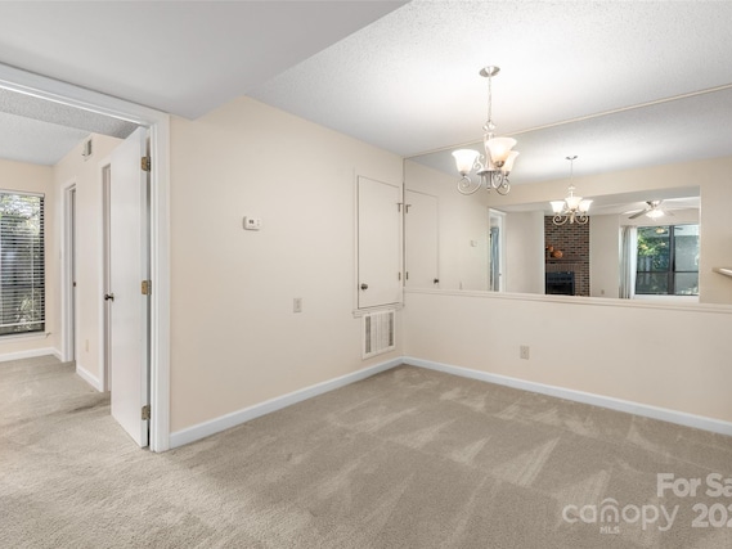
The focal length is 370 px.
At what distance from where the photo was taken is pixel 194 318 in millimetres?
2581

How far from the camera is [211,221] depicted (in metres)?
2.65

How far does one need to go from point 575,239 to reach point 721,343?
1242 mm

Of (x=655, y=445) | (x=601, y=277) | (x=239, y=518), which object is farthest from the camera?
(x=601, y=277)

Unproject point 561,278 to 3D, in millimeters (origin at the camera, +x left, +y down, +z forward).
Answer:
(-1778, 33, 3287)

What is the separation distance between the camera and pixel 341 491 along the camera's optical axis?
1964 mm

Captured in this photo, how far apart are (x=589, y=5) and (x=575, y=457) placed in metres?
2.50

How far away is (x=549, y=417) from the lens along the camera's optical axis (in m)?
2.88

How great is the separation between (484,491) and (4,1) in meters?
2.95

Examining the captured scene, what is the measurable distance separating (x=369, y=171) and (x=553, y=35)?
2.21m

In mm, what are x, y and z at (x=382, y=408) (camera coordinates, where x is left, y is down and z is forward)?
(-143, 1121, 3087)

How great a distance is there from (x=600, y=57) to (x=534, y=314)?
7.01 feet

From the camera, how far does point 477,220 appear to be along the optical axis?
12.6ft

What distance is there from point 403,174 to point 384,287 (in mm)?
1368

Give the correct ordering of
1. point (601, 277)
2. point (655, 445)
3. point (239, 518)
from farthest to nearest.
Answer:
point (601, 277), point (655, 445), point (239, 518)

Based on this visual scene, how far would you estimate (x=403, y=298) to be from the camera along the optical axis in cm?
441

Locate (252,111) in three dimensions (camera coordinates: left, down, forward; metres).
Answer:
(0.87, -1.26, 2.87)

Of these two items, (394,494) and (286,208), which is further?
(286,208)

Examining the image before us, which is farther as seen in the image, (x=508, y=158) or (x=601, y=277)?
(x=601, y=277)

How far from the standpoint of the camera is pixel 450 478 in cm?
206

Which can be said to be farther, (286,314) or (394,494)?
(286,314)

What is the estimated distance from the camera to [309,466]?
2.22 meters

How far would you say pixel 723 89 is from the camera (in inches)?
96.8
